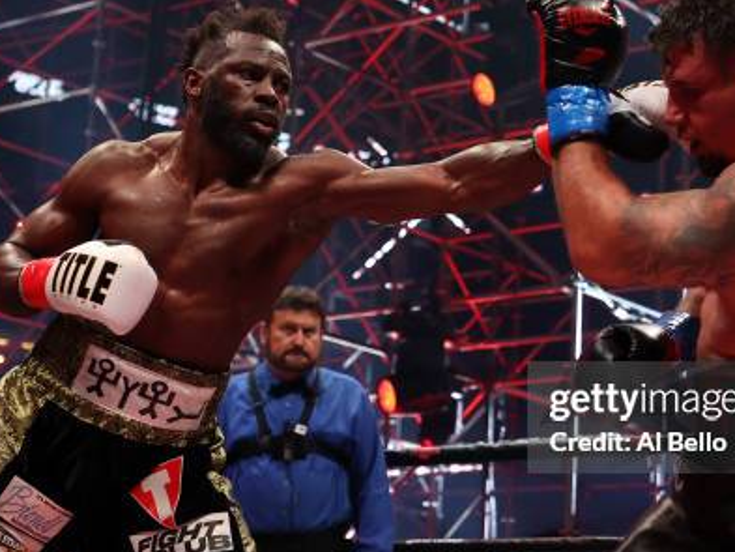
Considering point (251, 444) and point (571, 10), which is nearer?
point (571, 10)

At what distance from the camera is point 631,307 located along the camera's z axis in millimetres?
9055

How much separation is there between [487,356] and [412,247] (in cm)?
114

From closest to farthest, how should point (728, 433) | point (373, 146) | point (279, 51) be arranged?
point (728, 433), point (279, 51), point (373, 146)

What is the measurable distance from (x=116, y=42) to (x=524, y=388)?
16.8 ft

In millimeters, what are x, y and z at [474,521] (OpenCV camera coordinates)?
(961, 2211, 12041)

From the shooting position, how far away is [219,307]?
8.61 ft

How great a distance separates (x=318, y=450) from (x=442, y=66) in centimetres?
750

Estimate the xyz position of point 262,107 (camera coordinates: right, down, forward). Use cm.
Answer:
(-21, -34, 274)

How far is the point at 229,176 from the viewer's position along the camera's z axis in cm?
274

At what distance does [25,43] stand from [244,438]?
9126 mm

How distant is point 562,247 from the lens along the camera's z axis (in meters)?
11.0

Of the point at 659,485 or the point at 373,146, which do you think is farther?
the point at 373,146

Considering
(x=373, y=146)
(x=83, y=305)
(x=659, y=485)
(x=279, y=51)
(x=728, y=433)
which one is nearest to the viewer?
(x=728, y=433)

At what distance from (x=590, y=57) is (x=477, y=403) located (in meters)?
8.42

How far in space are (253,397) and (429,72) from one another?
293 inches

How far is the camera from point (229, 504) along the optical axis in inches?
104

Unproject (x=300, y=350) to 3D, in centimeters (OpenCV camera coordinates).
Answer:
(-19, 21, 371)

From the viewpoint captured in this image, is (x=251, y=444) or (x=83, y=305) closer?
(x=83, y=305)

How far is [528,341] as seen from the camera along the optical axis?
368 inches

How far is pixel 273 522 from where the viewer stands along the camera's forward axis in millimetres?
3532

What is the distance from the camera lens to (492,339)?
34.1 ft

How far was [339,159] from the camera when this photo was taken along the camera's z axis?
269cm
